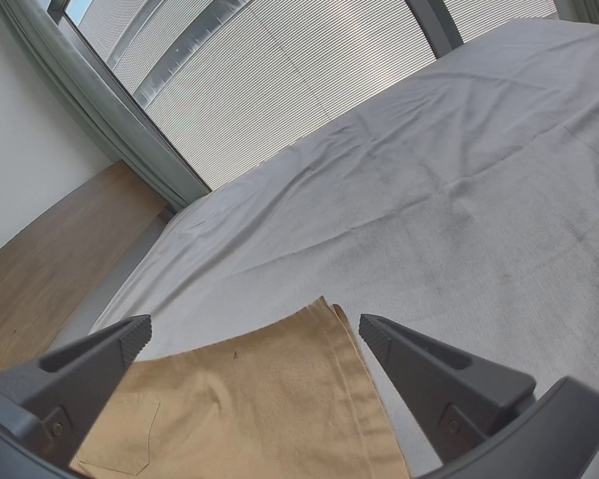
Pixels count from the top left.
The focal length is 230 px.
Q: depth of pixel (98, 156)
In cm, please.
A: 89.4 cm.
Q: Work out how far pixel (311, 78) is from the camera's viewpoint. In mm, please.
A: 818 mm.
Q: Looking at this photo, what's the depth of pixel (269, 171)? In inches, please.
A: 30.2 in.
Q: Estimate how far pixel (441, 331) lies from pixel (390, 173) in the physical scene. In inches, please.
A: 10.4 in.
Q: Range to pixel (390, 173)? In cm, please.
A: 36.1 cm.
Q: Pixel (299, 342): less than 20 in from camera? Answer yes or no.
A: Yes.
